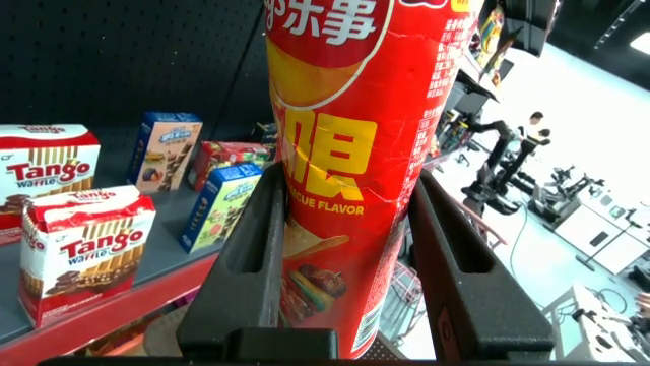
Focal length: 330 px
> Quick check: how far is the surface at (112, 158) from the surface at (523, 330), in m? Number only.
0.685
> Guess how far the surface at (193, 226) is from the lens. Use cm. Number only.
48.5
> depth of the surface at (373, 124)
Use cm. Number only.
8.5
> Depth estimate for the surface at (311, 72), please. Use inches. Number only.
3.2
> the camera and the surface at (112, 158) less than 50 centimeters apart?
No.
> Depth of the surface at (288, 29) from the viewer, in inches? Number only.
3.1
